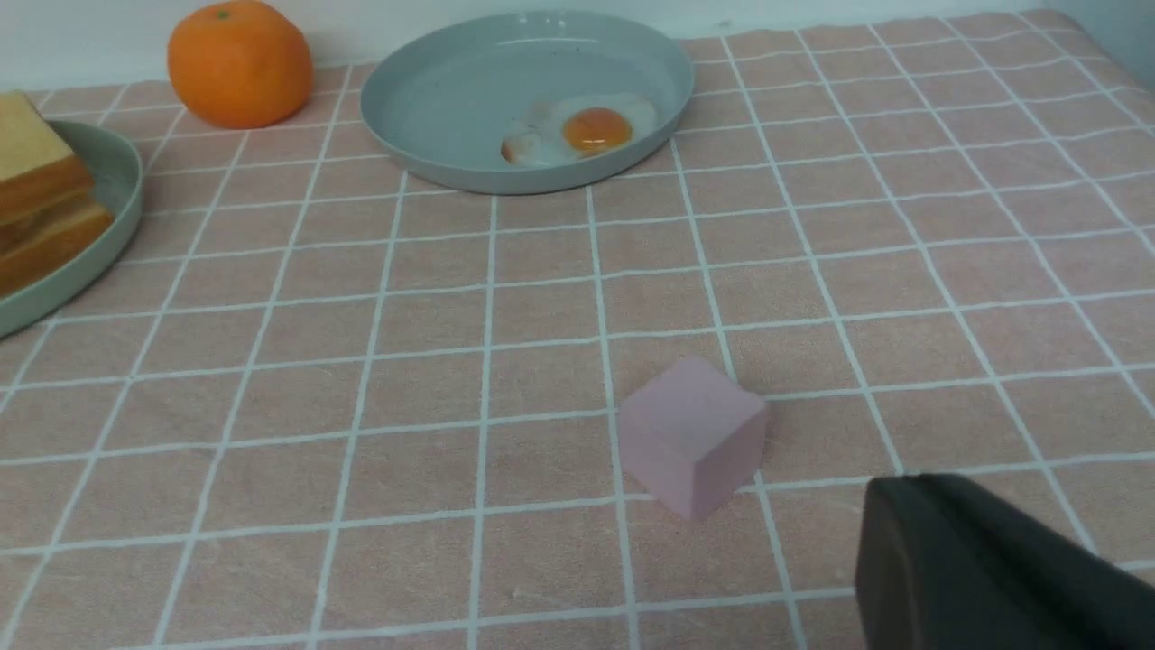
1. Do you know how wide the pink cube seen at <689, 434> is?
I'd say 4.9 centimetres.
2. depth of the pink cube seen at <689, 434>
Looks like 25.0 centimetres.
